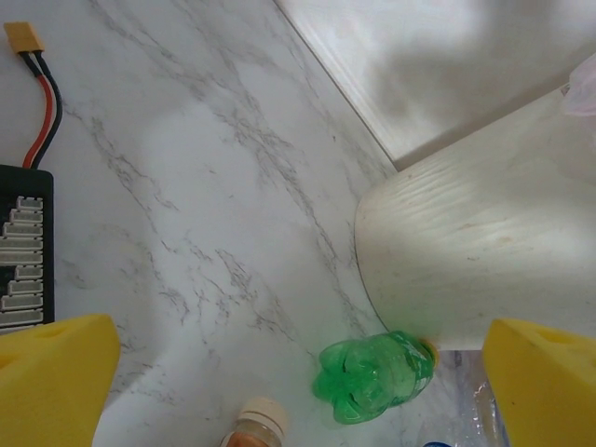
Best lateral move for the gripper to line up with the brown-and-cream plastic bottle located at [262, 423]: left.
As seen in the photo, from the gripper the green plastic bottle located at [371, 374] is off to the right.
Gripper direction (vertical, image) to get closer to the green plastic bottle located at [371, 374]: down.
